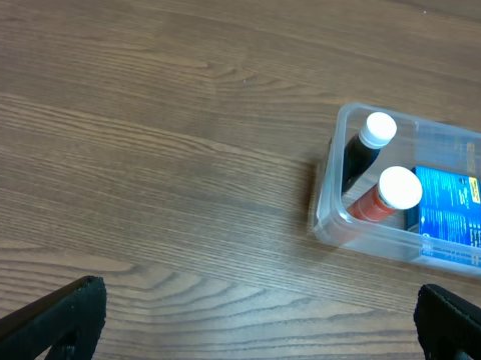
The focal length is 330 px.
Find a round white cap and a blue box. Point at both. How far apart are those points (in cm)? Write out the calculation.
Round white cap: at (377, 131), depth ~ 29.7 cm
Blue box: at (446, 216), depth ~ 36.7 cm
Difference in the image plane ~ 13.5 cm
Depth difference = 36.7 - 29.7 = 7.0 cm
Straight-line distance = sqrt(difference in the image plane**2 + depth difference**2) = sqrt(13.5**2 + 7.0**2) = 15.2 cm
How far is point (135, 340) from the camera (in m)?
0.298
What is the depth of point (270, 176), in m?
0.391
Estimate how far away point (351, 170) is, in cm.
33.9
